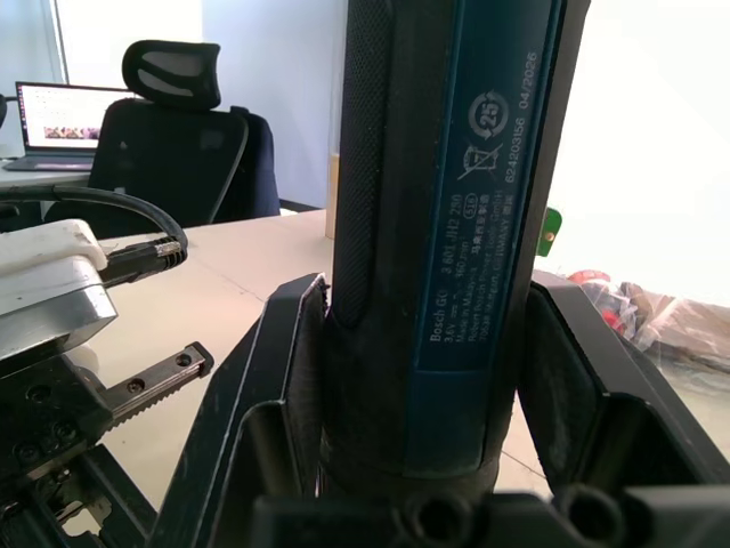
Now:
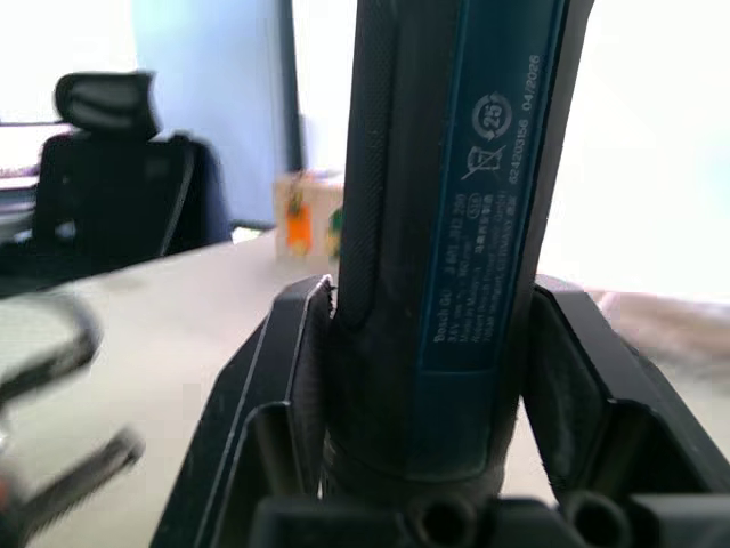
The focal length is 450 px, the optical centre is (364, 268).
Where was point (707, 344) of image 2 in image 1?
out of view
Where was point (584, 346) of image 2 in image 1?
on the gripper
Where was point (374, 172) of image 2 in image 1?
on the gripper
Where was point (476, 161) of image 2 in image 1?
on the gripper
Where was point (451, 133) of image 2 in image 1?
on the gripper
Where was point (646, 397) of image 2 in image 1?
on the gripper
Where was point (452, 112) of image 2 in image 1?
on the gripper
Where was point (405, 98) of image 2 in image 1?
on the gripper
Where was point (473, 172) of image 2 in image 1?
on the gripper
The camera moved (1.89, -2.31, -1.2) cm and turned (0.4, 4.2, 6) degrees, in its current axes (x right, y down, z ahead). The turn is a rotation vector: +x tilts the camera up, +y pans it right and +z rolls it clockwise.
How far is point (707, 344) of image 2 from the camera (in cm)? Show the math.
In image 1: out of view, so can't triangulate
Depth ≈ 41.5 cm
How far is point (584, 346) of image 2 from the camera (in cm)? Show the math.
In image 1: it moves with the camera, so can't triangulate
Depth ≈ 6.4 cm
